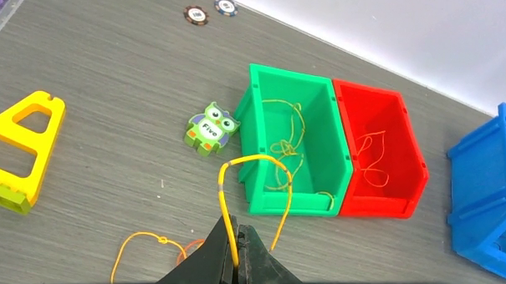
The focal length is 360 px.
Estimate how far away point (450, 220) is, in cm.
55.4
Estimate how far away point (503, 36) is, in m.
0.614
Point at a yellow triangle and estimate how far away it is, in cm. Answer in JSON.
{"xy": [11, 190], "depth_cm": 35.1}
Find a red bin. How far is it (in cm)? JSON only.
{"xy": [391, 173], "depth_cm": 52.4}
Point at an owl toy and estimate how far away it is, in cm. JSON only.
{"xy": [213, 126], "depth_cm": 46.5}
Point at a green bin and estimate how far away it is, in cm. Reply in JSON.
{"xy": [297, 88], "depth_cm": 48.1}
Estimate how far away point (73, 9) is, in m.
0.491
